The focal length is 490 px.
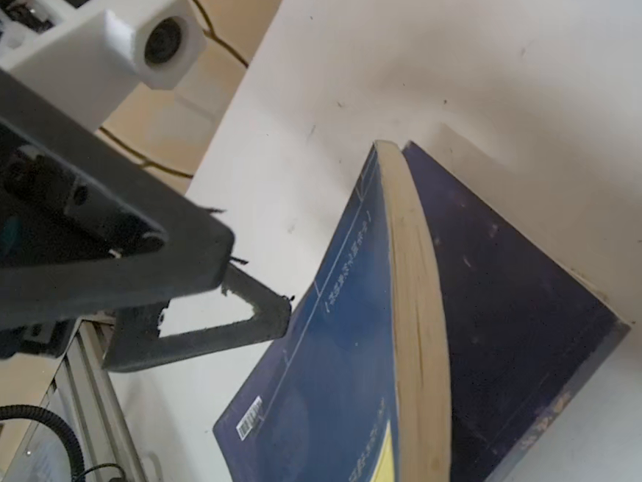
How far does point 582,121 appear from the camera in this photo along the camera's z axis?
0.743ft

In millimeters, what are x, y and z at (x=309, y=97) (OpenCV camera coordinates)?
(-5, -108, 412)

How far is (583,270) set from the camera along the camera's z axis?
0.206 meters

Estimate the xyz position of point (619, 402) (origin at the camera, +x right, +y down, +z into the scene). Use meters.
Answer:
(0.121, 0.061, 0.180)

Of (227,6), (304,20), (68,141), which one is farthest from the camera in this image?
(227,6)

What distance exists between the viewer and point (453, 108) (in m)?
0.293

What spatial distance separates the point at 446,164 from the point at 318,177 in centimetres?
11.4

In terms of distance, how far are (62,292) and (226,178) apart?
349 mm

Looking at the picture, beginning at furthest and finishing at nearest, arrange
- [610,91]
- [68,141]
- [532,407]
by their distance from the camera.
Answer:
[610,91], [532,407], [68,141]

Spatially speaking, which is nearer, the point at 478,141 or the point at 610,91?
the point at 610,91

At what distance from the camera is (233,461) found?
30.1 cm

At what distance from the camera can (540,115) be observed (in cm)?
24.5

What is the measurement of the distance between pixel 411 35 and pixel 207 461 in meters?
0.317

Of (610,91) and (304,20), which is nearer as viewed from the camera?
(610,91)

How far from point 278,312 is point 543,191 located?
0.456ft

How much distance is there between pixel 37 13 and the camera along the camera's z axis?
0.186 m

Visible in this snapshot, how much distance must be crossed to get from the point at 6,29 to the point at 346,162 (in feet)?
0.680

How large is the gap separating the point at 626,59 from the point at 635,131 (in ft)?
0.121

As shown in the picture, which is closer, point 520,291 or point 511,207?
point 520,291

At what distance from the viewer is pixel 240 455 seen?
0.294 meters

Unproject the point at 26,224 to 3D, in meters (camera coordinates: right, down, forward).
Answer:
(-0.082, -0.004, 0.160)

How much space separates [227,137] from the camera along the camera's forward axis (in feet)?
1.634

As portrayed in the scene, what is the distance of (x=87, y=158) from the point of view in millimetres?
132
